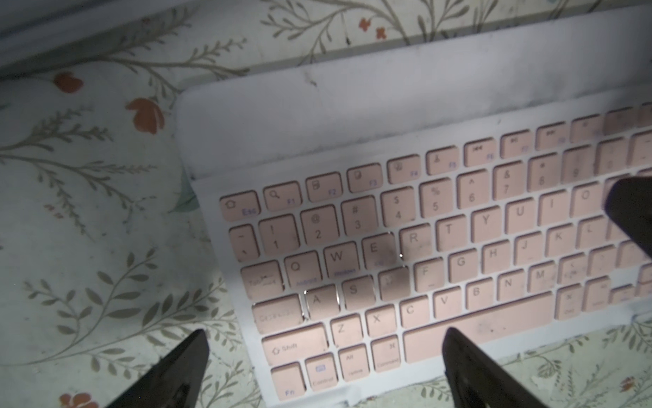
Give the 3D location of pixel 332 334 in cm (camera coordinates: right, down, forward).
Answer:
(0.3, 5.8, 11.2)

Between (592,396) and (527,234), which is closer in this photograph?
(527,234)

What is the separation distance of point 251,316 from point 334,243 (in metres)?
0.048

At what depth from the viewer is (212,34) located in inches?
3.19

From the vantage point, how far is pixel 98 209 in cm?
8.9

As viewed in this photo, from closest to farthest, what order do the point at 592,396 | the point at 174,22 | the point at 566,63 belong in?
the point at 174,22 < the point at 566,63 < the point at 592,396

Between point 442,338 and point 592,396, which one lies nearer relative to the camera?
point 442,338

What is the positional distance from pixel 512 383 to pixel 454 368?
0.074 ft

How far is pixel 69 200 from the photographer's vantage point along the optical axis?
0.284 feet

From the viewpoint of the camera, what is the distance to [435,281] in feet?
0.366

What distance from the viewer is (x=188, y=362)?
8.1cm

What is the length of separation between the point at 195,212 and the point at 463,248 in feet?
0.385

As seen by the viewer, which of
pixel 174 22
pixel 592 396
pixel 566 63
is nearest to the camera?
pixel 174 22

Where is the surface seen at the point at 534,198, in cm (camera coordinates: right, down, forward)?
(9.5, -0.2, 10.9)

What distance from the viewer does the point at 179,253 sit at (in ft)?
0.317

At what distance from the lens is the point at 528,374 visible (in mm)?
143

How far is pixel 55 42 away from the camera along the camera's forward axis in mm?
76

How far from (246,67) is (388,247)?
0.286ft

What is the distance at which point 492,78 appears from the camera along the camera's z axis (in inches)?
3.79

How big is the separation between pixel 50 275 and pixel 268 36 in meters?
0.120

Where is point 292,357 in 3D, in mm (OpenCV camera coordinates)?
(-16, 68, 112)

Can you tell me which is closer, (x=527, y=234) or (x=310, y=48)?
(x=310, y=48)

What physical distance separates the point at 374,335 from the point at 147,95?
13.3 centimetres
